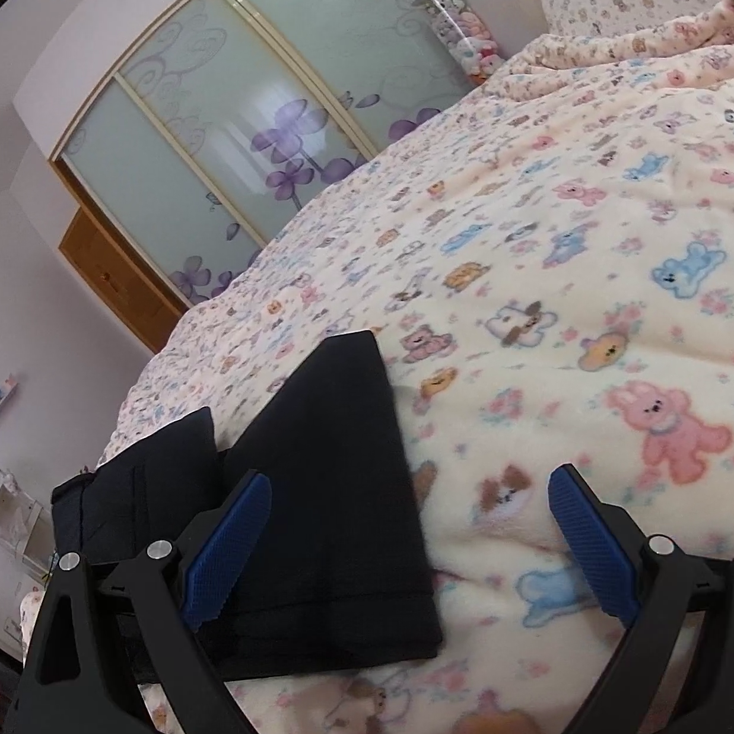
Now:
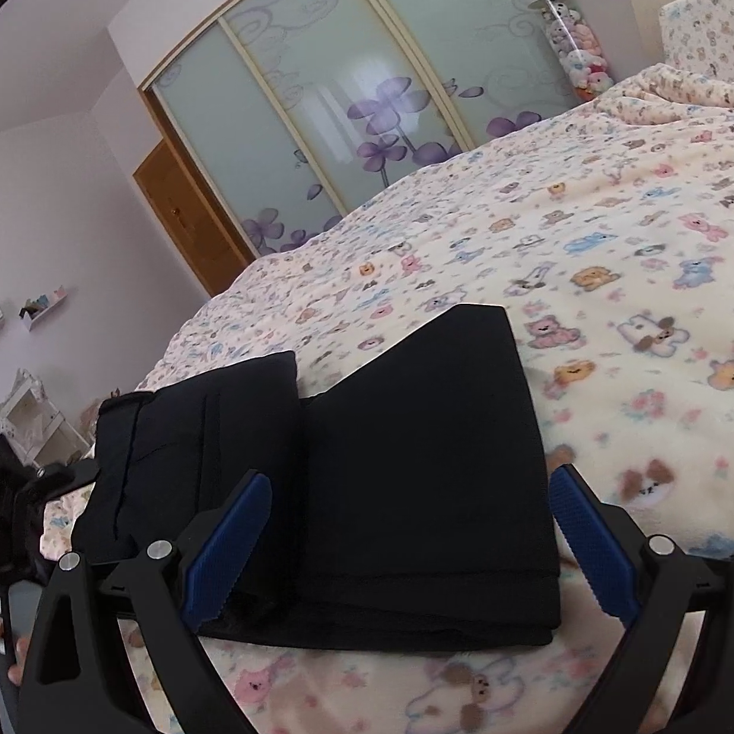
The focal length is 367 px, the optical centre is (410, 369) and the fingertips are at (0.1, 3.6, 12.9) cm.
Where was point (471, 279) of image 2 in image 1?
[358, 301]
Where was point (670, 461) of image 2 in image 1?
[526, 464]
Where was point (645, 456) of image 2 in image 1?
[501, 463]
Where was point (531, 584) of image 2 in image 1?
[410, 601]
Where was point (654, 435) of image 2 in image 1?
[510, 438]
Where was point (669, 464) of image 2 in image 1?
[525, 468]
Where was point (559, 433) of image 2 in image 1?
[424, 449]
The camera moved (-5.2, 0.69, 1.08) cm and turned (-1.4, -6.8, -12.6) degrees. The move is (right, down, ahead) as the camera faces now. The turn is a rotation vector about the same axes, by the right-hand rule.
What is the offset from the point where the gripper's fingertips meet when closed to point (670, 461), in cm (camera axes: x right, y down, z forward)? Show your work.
In image 1: (526, 464)
Lens distortion: too large to triangulate
Estimated depth ≈ 11.4 cm
Right of the camera ≈ 10.2 cm
Down from the camera ≈ 3.6 cm
From the fingertips = (right, down, depth) - fingertips = (10.2, 3.6, 11.4) - (0.1, 3.6, 12.9) = (10.1, 0.0, -1.5) cm
Would closing now pinch that exact spot? no
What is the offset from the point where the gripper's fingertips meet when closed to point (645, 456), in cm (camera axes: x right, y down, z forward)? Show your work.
In image 1: (501, 463)
Lens distortion: too large to triangulate
Estimated depth ≈ 12.4 cm
Right of the camera ≈ 9.6 cm
Down from the camera ≈ 3.6 cm
From the fingertips = (right, down, depth) - fingertips = (9.6, 3.6, 12.4) - (0.1, 3.6, 12.9) = (9.5, 0.0, -0.5) cm
Would closing now pinch that exact spot? no
